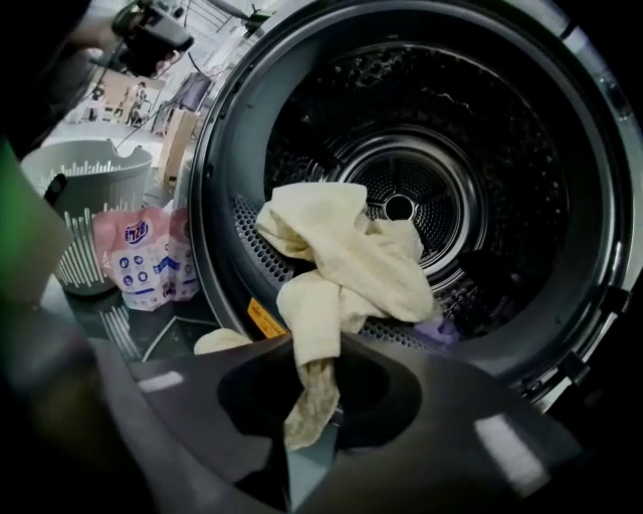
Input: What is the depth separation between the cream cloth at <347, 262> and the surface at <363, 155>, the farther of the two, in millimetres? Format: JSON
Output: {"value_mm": 338}
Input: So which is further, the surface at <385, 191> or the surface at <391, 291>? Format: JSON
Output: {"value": "surface at <385, 191>"}
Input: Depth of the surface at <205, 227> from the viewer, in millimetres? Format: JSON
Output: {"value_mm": 146}
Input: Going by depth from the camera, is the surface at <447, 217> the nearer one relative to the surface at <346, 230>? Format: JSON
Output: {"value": false}
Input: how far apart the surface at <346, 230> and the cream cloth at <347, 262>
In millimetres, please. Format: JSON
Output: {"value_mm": 29}
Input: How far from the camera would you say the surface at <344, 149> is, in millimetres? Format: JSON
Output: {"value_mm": 463}
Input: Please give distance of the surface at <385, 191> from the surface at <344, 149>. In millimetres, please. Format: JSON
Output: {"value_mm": 207}
